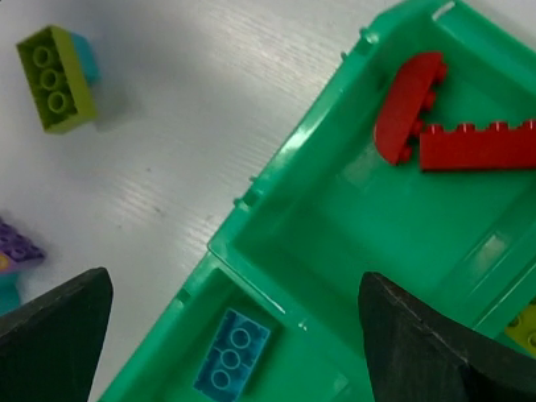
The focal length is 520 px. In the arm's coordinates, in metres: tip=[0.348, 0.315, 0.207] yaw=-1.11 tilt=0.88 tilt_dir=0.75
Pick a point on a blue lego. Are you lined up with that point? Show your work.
Blue lego: pixel (235, 349)
Spot straight below the gripper: (342, 237)
Gap right in the picture ≈ -0.067 m
Gap up in the picture ≈ -0.074 m
Picture right, in the arm's axes = (cos(yaw), sin(yaw)) = (cos(-1.11), sin(-1.11)) = (0.445, -0.896)
Picture up, in the arm's axes = (-sin(yaw), cos(yaw)) = (0.896, 0.445)
Move = gap right · picture right + gap up · picture up = -0.067 · (0.445, -0.896) + (-0.074) · (0.896, 0.445) = (-0.096, 0.027) m
New position = tip + move = (0.348, 0.315) + (-0.096, 0.027) = (0.252, 0.342) m
Length of the move = √((-0.096)² + 0.027²) = 0.100 m
Lined up (within 0.02 m)? 0.100 ≥ 0.02, so no
